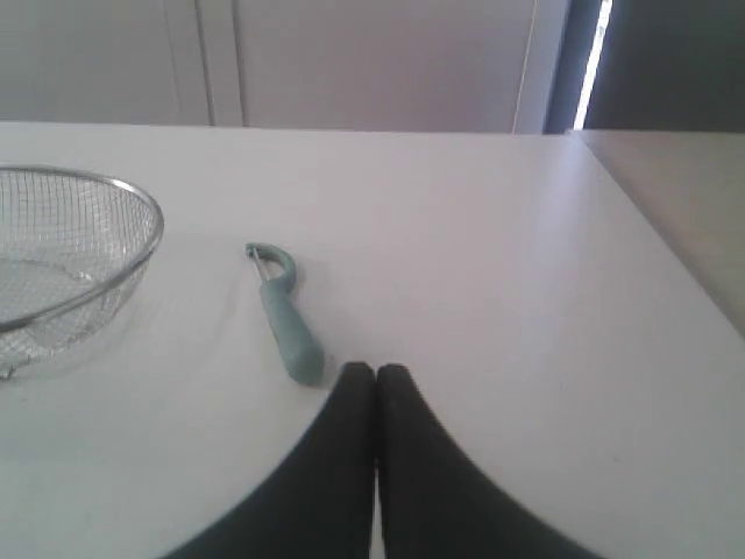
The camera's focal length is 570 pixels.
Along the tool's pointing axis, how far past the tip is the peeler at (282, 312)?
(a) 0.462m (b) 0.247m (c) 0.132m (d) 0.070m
b
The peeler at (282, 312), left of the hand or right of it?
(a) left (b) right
a
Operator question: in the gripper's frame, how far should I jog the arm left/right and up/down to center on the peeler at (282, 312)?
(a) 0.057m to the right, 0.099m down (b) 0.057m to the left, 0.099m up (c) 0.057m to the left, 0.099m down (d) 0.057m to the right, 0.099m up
c
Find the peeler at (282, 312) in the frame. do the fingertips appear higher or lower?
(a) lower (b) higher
a
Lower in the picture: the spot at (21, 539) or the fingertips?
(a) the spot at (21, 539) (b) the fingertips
a
